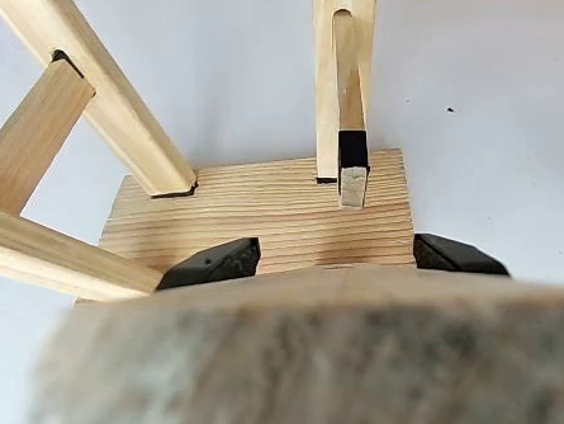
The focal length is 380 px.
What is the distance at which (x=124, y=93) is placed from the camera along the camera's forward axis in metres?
0.20

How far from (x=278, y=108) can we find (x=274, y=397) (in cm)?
36.0

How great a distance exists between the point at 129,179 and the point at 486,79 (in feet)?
1.05

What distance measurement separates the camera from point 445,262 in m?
0.09

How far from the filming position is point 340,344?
54mm

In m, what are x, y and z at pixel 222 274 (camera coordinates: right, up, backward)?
(-0.014, -0.015, -0.091)

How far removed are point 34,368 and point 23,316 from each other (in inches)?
1.80

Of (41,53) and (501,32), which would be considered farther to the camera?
(501,32)

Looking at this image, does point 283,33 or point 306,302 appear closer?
point 306,302

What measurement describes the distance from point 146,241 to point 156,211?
2.2 cm

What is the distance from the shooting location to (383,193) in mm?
273

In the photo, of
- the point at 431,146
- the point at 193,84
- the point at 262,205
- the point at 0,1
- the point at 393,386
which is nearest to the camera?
the point at 393,386

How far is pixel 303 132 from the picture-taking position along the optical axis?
36.0 centimetres

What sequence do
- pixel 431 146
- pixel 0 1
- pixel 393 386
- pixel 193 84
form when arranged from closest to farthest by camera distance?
pixel 393 386 < pixel 0 1 < pixel 431 146 < pixel 193 84

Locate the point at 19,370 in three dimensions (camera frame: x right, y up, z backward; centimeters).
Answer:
(-17.7, -10.7, -28.0)

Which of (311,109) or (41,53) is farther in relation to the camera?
(311,109)

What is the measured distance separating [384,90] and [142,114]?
0.24 metres

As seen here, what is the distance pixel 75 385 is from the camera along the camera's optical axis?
0.06m

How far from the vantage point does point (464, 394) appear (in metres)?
0.05

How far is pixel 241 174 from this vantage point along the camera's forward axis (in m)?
0.26

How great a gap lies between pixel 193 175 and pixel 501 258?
0.21 m

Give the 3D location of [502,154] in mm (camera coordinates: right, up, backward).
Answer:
(178, 47, -296)

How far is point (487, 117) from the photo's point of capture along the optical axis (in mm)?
321
